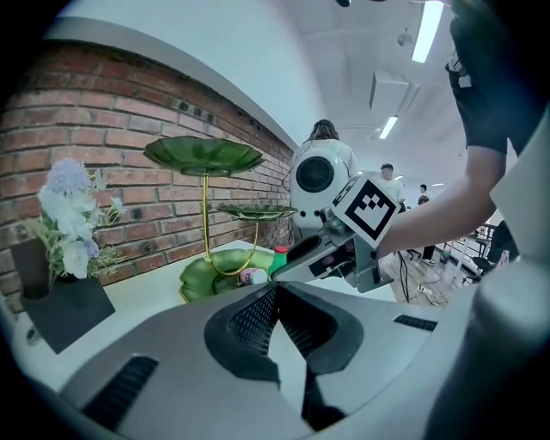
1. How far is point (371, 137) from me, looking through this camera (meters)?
Around 2.794 m.
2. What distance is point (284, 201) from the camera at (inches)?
Approximately 49.9 in.
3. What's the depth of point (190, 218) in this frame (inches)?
18.7 in or so.
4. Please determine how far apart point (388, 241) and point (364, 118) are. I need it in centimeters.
approx 364.5 cm
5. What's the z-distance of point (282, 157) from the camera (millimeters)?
The camera is 1116 mm from point (282, 157).
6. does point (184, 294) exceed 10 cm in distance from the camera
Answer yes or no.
yes
